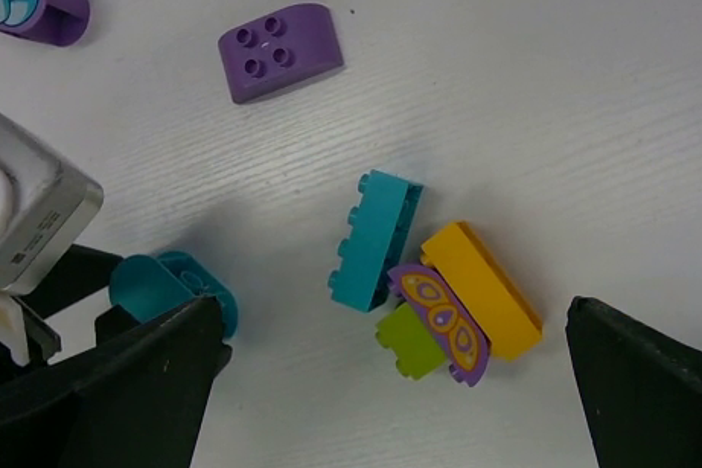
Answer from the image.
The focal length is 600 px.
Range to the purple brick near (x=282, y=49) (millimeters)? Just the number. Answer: 291
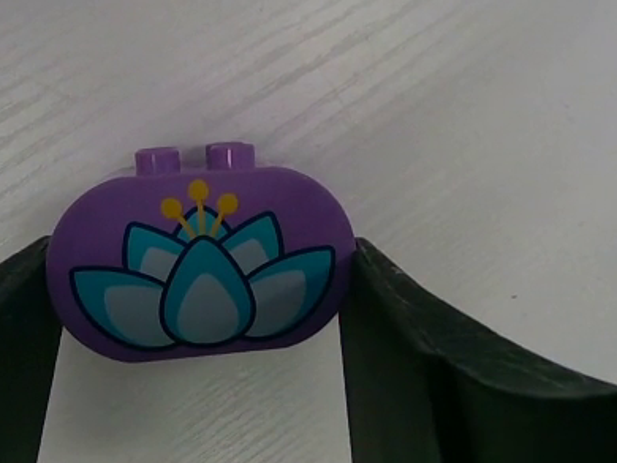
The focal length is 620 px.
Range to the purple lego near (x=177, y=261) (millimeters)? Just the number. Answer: 124
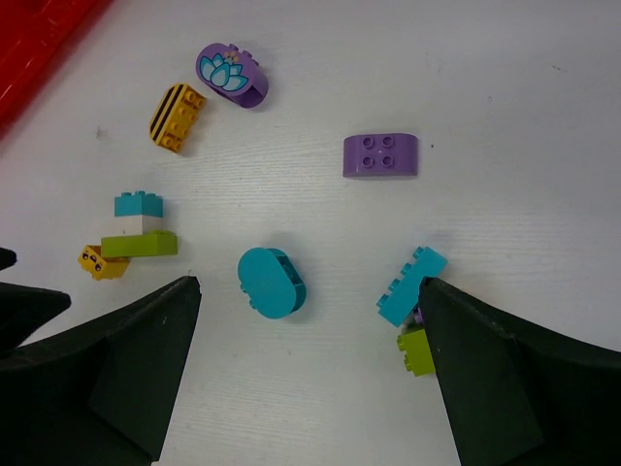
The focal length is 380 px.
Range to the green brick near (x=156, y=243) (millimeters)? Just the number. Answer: 347
